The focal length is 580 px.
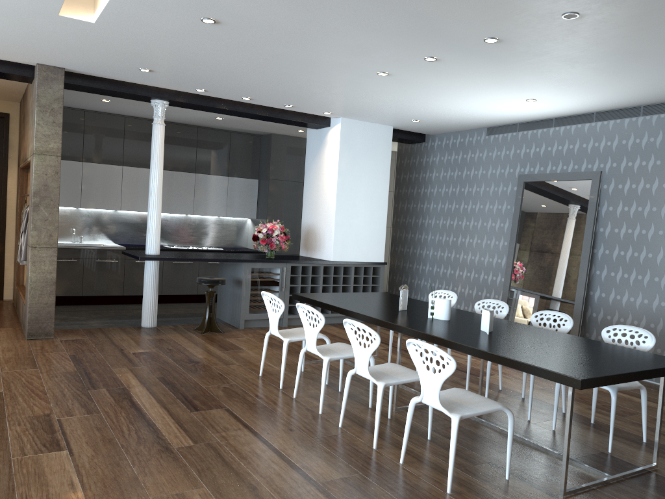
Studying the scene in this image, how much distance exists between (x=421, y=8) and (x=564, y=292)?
14.1 ft

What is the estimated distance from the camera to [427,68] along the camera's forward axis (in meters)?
5.42

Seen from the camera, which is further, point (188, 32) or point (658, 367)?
point (188, 32)

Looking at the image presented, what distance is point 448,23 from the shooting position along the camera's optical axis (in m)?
4.19

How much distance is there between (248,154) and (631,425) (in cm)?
760

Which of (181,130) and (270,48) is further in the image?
(181,130)

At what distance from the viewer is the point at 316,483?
10.8 feet

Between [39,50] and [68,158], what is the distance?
3441mm

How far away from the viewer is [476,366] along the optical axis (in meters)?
6.42

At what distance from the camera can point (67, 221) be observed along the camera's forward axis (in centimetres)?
923

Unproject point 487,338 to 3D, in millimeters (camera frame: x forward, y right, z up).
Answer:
(4149, 1116, -643)

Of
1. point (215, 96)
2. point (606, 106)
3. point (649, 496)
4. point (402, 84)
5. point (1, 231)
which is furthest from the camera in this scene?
point (1, 231)

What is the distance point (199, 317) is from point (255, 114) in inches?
118

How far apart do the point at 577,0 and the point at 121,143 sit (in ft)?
24.4

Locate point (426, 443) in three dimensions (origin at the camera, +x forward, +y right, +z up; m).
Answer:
(4.02, 0.66, -1.35)

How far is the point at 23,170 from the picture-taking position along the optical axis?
827cm

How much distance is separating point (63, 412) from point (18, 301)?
4177 millimetres

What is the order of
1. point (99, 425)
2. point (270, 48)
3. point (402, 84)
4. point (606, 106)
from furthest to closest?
1. point (606, 106)
2. point (402, 84)
3. point (270, 48)
4. point (99, 425)

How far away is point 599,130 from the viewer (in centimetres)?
677

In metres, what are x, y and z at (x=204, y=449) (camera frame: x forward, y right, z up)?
(3.67, -0.82, -1.28)

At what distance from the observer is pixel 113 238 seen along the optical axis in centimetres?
963

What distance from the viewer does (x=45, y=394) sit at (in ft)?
14.9

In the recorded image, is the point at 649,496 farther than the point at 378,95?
No
